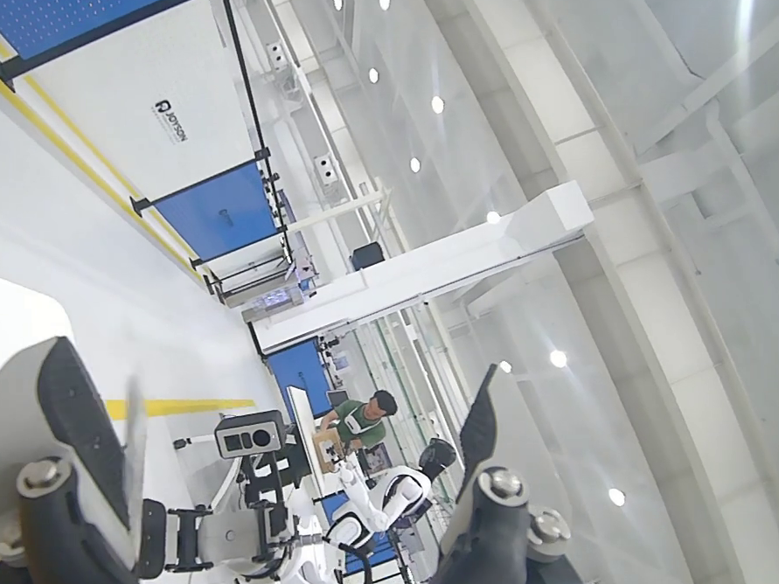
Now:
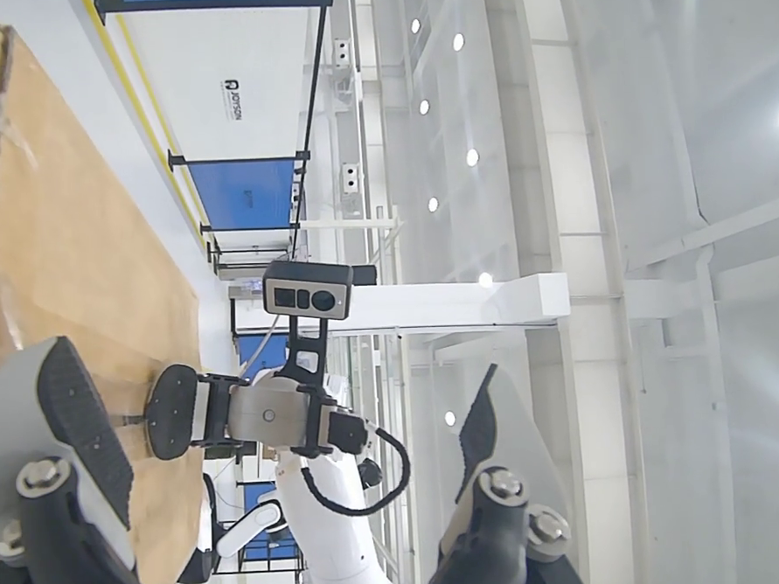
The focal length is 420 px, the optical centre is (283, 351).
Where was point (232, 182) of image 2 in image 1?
[204, 206]
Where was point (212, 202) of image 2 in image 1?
[193, 234]
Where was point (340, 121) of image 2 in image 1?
[297, 119]
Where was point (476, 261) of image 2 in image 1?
[478, 202]
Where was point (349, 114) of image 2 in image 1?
[303, 109]
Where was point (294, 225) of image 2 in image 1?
[280, 228]
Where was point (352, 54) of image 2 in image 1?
[287, 53]
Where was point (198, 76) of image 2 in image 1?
[128, 109]
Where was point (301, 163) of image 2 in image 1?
[263, 163]
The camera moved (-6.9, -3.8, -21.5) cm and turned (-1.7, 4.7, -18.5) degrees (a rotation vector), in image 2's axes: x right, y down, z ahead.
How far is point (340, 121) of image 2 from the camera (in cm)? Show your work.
In image 1: (297, 119)
Lens distortion: small
Without the rotation = (297, 119) rotated by (1.7, -4.7, 18.5) degrees = (339, 115)
Parallax in y = 115 - 121 = -6 px, too small to triangulate
Depth ≈ 715.9 cm
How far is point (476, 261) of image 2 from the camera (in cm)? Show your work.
In image 1: (478, 202)
Lens distortion: small
Without the rotation = (478, 202) rotated by (1.7, -4.7, 18.5) degrees = (477, 256)
Parallax in y = 256 - 261 = -5 px, too small to triangulate
Depth ≈ 672.1 cm
